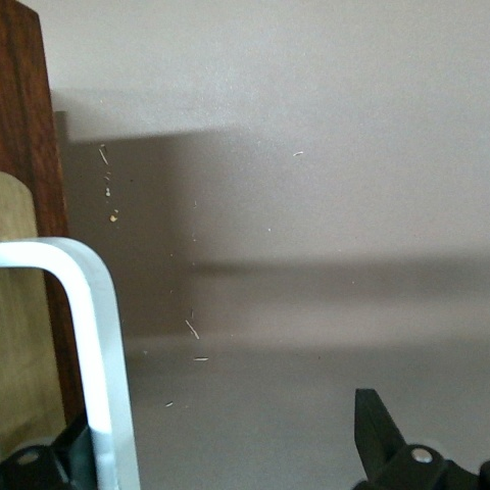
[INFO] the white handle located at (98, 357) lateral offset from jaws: 4 cm left.
